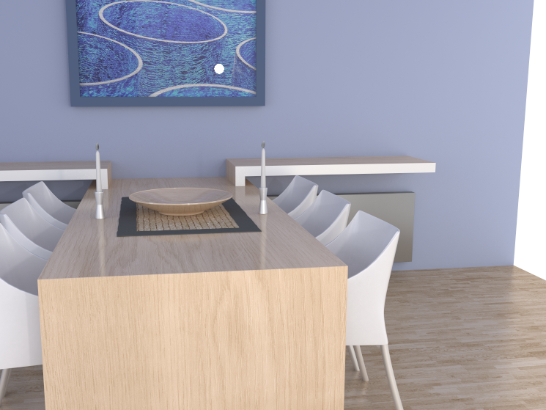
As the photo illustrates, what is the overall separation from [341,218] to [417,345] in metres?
0.90

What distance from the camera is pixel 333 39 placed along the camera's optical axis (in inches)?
173

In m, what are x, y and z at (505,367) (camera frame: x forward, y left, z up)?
(3.13, -1.11, -0.77)

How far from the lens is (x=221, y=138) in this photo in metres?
4.37

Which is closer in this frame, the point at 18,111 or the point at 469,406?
the point at 469,406

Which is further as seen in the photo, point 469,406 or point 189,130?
point 189,130

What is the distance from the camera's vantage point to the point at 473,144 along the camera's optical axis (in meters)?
4.73

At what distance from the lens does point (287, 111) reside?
4431mm

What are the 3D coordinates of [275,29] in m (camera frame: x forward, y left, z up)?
(4.32, -0.02, 1.16)

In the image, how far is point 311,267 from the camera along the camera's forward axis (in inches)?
85.3

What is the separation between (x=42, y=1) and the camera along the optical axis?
4.01 m

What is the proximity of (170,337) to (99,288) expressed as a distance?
281 mm

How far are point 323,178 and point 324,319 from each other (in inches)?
95.7

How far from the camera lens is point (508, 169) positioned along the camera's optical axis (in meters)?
4.82

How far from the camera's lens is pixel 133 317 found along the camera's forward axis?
2.08 m

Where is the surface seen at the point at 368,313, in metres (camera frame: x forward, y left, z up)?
(2.40, -0.35, -0.40)

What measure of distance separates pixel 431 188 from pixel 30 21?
9.62ft

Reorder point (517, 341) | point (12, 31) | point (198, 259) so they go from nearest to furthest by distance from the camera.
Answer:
point (198, 259) → point (517, 341) → point (12, 31)

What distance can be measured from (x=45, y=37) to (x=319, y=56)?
70.1 inches

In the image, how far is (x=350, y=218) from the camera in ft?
15.0

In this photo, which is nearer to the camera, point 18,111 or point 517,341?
point 517,341

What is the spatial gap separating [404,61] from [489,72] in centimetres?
64

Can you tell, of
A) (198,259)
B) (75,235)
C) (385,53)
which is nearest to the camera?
(198,259)
